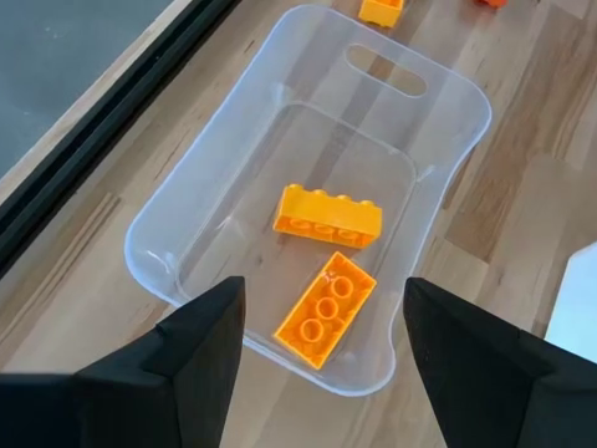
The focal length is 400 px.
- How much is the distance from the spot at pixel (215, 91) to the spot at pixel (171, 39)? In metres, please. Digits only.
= 0.052
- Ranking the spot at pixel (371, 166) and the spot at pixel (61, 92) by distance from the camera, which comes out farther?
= spot at pixel (61, 92)
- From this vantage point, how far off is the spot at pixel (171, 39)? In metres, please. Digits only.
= 0.306
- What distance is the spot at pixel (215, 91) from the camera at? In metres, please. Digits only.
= 0.310
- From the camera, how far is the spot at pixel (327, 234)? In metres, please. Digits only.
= 0.267
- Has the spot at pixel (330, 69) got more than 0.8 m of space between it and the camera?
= No
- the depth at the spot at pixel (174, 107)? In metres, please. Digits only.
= 0.300
